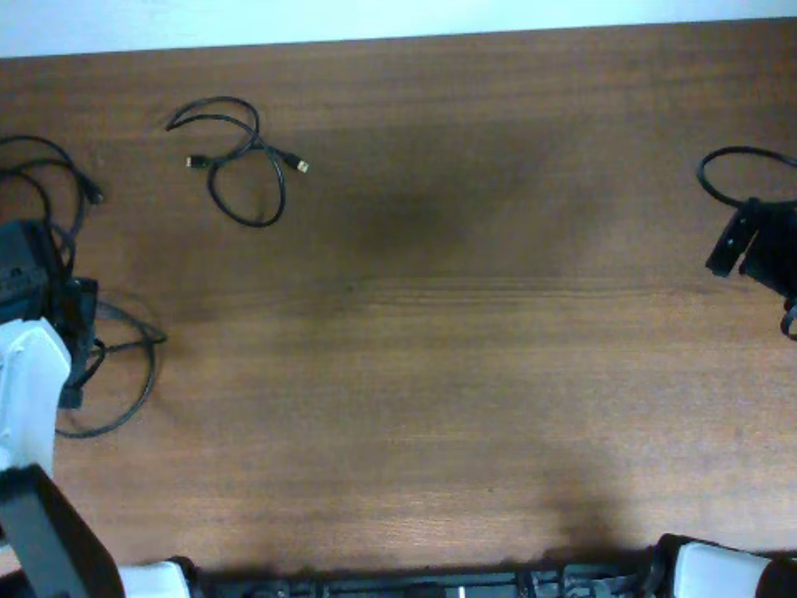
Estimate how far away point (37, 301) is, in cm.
60.1
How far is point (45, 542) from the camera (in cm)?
43.0
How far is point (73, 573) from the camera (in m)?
0.434
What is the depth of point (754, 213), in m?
0.625
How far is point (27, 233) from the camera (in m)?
0.676
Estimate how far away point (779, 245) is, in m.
0.600
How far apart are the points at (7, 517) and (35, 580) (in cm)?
4.1
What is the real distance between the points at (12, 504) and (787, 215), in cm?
58.9
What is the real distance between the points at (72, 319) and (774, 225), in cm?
57.6
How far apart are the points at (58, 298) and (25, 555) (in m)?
0.248
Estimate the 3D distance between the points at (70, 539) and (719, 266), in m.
0.523
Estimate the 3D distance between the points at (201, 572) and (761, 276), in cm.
56.0
